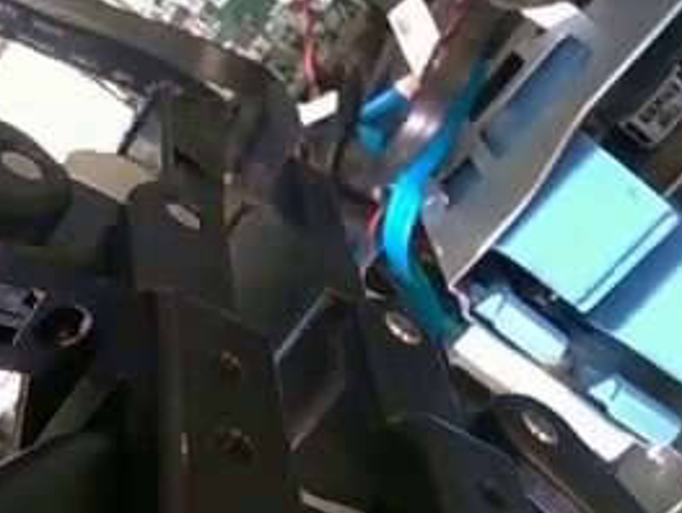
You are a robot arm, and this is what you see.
extra depth of point (431, 211) over point (190, 397) = 15.2 centimetres.
sensor-to-point (63, 462) distance = 8.0 centimetres.
point (496, 288) camera depth = 20.8 centimetres.
